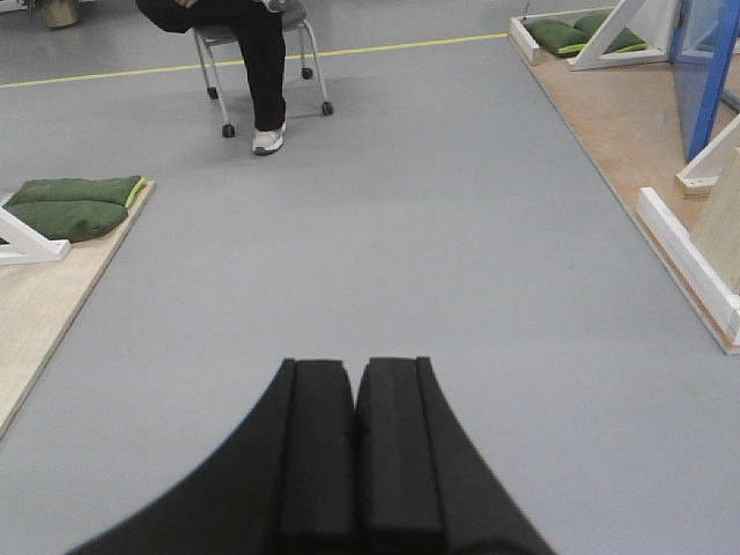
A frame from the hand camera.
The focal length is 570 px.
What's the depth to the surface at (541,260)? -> 60.6 in.
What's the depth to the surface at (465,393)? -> 47.6 in.
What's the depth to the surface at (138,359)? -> 55.4 in.
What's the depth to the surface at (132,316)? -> 61.0 in.
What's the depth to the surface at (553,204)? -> 69.2 in.
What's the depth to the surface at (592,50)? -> 99.2 in.
